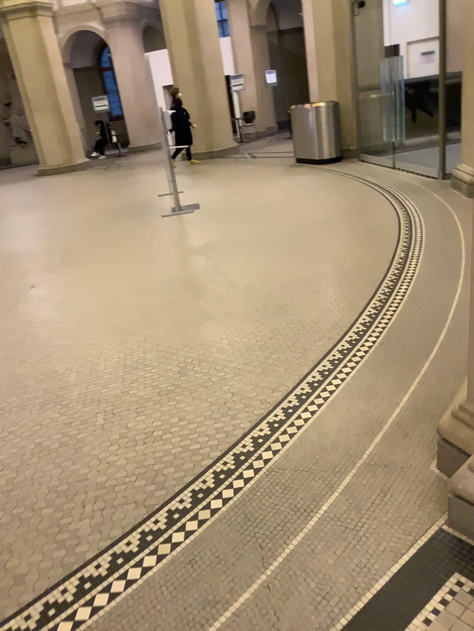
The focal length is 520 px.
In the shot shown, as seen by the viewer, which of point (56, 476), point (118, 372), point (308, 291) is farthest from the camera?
point (308, 291)

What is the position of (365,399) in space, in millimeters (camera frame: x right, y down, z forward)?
(598, 419, 2418)

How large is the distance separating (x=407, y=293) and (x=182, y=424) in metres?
1.88

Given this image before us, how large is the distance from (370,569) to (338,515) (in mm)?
233

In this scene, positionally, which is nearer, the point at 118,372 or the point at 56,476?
the point at 56,476

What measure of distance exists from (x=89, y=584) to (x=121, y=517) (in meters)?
0.29

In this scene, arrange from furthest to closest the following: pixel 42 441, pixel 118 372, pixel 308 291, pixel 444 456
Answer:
pixel 308 291 > pixel 118 372 > pixel 42 441 > pixel 444 456

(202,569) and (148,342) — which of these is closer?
(202,569)

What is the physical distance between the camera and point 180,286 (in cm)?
428

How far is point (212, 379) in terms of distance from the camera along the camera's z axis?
2.78 meters

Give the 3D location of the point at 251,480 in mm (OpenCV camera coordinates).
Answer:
(61, 663, 2016)

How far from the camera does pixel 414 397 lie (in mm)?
2363

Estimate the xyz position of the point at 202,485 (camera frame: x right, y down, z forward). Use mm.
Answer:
(-129, 683, 2020)

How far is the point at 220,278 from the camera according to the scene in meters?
4.31

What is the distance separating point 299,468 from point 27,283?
12.3ft

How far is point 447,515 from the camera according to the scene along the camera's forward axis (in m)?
1.70

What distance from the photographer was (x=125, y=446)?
2.33 m

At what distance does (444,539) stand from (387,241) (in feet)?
10.9

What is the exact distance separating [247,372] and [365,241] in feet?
7.80

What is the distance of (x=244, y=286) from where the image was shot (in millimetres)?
4074

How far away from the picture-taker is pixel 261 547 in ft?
5.58

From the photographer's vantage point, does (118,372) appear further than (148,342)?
No

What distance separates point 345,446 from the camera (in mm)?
2125
